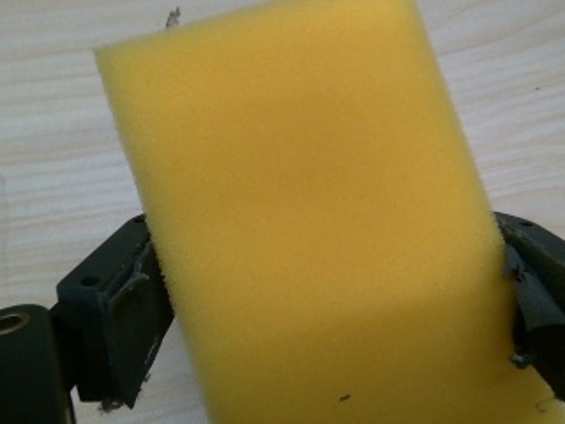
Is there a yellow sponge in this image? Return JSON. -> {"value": true}
